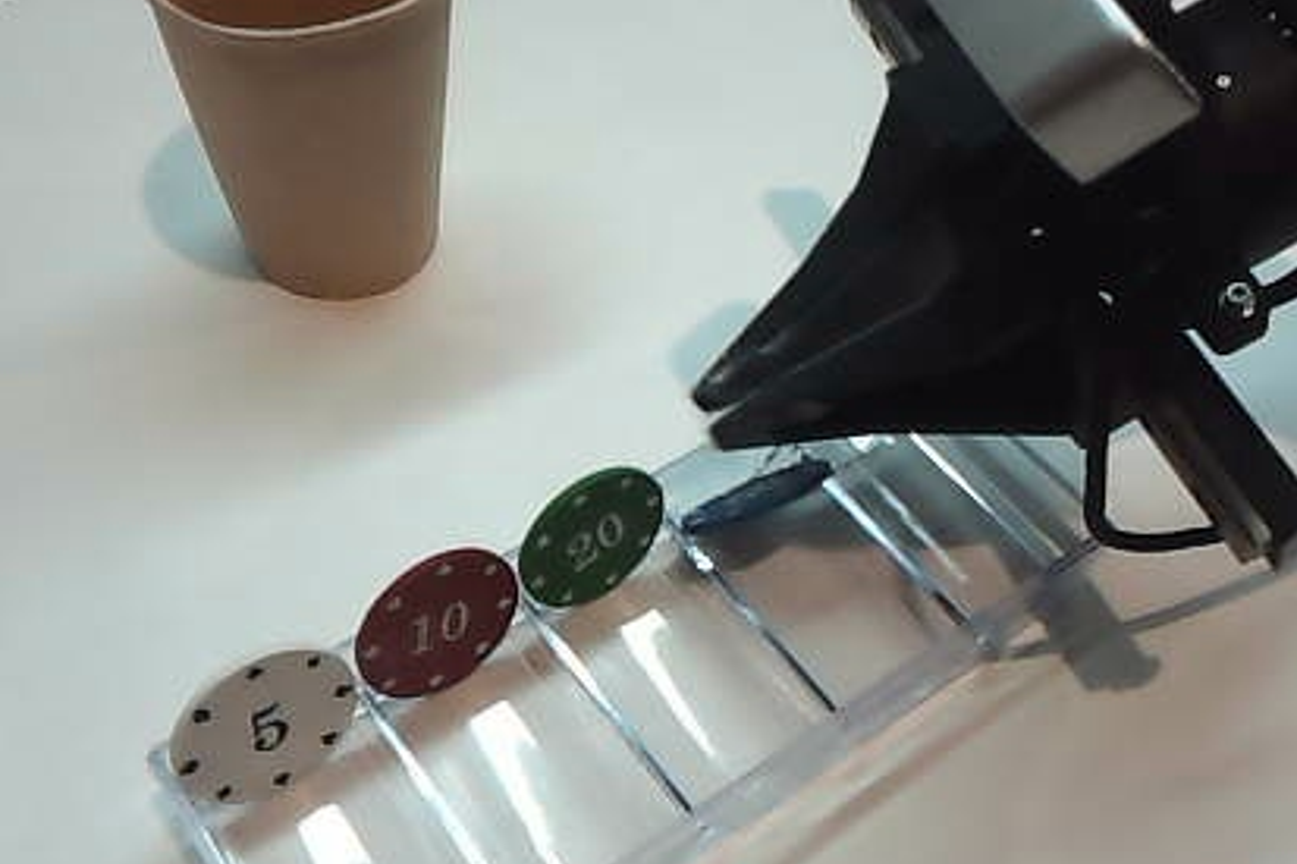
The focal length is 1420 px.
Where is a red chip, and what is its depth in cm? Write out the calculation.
Pixel: (441, 614)
Endpoints: (372, 687), (501, 558)
Span in the image = √((501 - 372)² + (687 - 558)²) = 182 px
Physical span ≈ 3.8 cm
Depth = focal length × physical span / span in the image = 1420 × 3.8 / 182 = 29.6 cm
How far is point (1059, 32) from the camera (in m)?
0.217
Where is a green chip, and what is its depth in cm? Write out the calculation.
Pixel: (588, 541)
Endpoints: (532, 595), (649, 477)
Span in the image = √((649 - 532)² + (595 - 477)²) = 166 px
Physical span ≈ 3.7 cm
Depth = focal length × physical span / span in the image = 1420 × 3.7 / 166 = 31.7 cm
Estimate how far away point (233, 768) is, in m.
0.287
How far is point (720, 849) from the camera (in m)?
0.304
